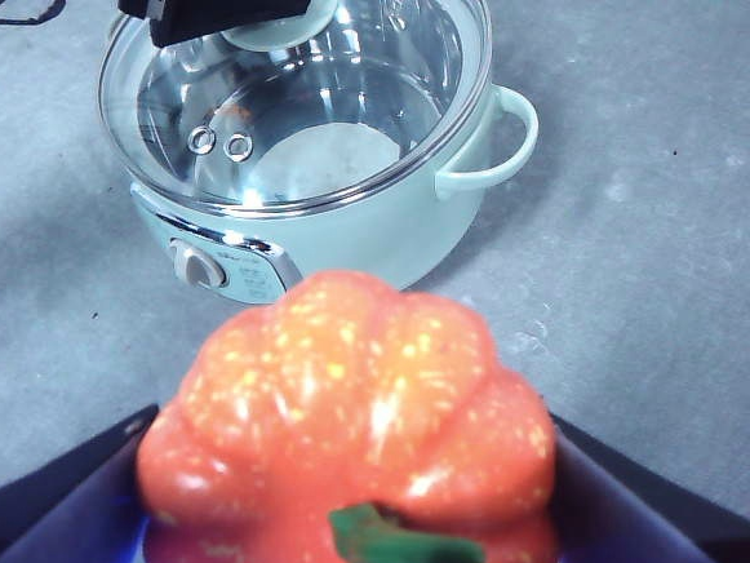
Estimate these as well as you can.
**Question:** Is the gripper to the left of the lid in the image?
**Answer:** no

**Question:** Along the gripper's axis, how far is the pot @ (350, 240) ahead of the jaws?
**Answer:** 8.1 inches

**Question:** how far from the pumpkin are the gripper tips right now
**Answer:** 1.8 inches

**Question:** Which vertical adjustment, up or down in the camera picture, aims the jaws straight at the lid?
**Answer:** up

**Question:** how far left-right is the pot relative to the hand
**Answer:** 0.1 inches to the right

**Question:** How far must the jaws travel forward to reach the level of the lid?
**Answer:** 15.1 inches

